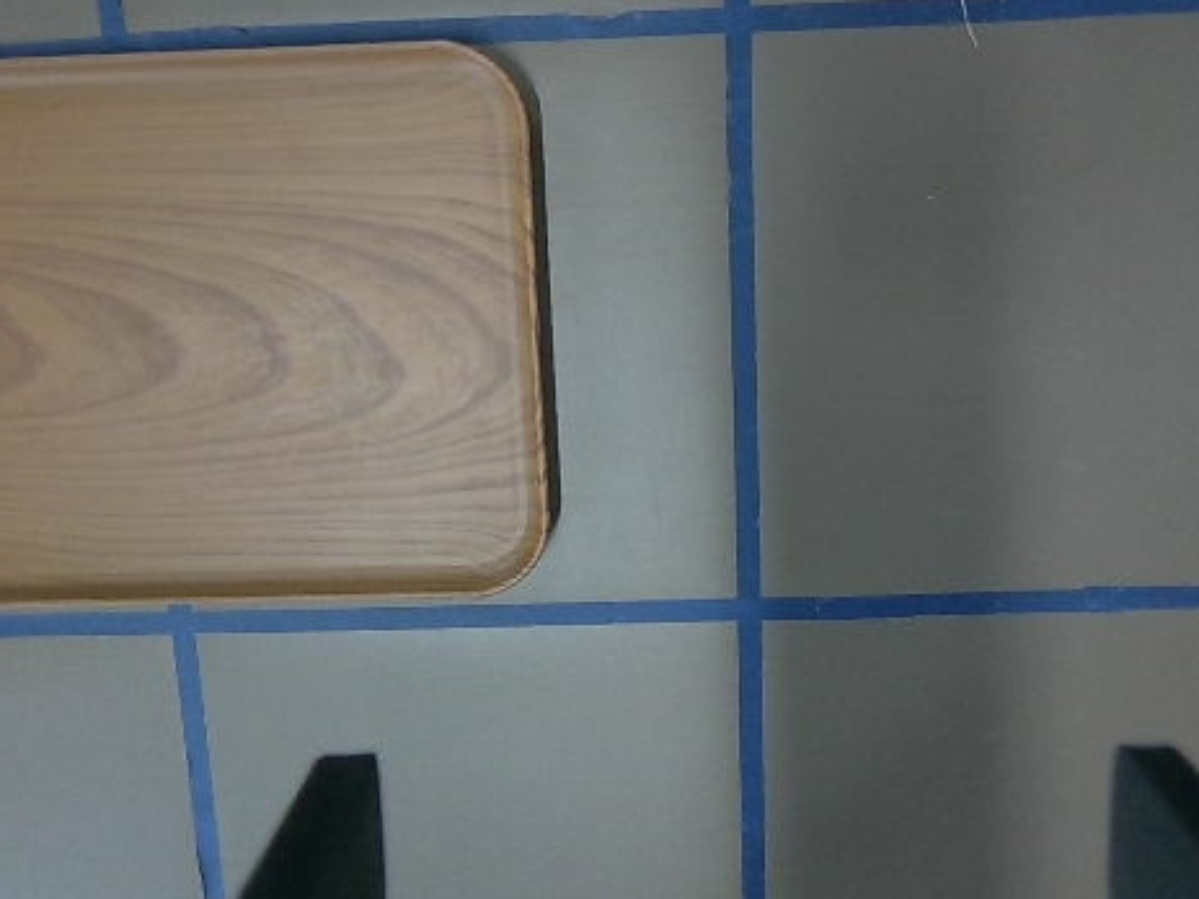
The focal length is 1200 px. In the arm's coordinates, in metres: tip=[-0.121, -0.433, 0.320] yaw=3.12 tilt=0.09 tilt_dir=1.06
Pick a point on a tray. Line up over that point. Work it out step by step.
Tray: pixel (177, 321)
Where the gripper would land: (709, 344)
Gap right in the image ≈ -0.216 m
Gap up in the image ≈ 0.010 m
Image right, in the arm's axes = (cos(yaw), sin(yaw)) = (cos(3.12), sin(3.12)) = (-1.000, 0.022)
Image up, in the arm's axes = (-sin(yaw), cos(yaw)) = (-0.022, -1.000)
Move = gap right · image right + gap up · image up = -0.216 · (-1.000, 0.022) + 0.010 · (-0.022, -1.000) = (0.216, -0.015) m
Target = tip + move = (-0.121, -0.433) + (0.216, -0.015) = (0.095, -0.448) m
Distance to move = √(0.216² + (-0.015)²) = 0.217 m
Lined up to begin with (within 0.02 m)? 0.217 ≥ 0.02, so no
